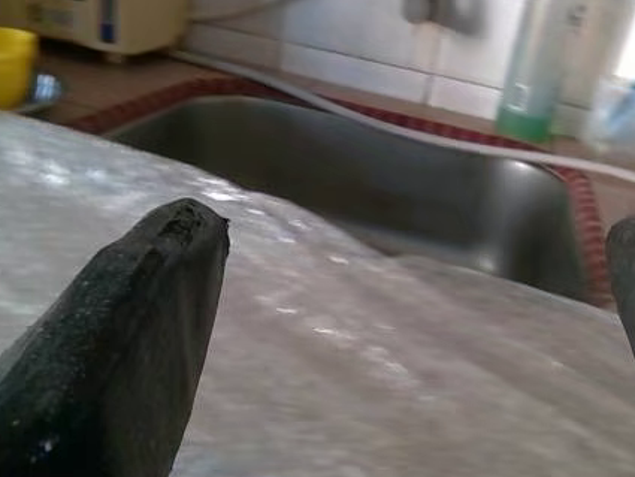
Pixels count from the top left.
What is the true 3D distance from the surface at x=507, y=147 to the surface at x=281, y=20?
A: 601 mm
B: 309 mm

B

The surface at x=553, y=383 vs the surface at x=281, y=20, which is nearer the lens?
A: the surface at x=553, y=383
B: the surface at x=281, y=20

A

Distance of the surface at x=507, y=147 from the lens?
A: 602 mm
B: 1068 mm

A

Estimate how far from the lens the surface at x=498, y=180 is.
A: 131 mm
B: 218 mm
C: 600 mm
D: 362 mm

C

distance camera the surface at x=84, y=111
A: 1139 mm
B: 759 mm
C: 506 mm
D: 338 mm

C

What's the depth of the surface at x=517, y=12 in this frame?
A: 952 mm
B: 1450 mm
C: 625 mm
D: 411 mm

C

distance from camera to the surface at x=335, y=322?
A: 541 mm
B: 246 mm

B

